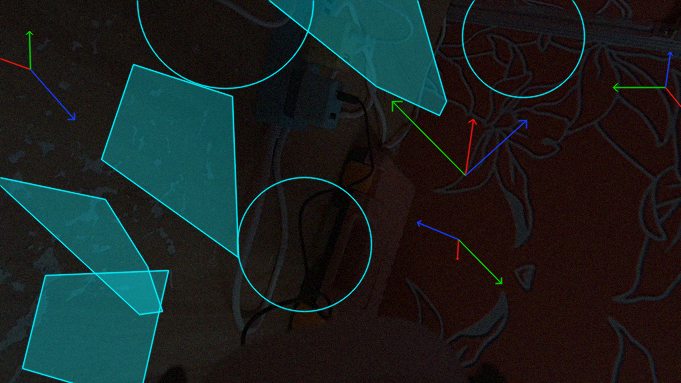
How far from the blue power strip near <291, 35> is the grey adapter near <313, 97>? About 5.9 centimeters
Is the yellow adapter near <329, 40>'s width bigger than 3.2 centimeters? Yes
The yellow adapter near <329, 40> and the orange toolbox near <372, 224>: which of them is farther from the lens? The orange toolbox
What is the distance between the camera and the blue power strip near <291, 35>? About 39.5 centimeters
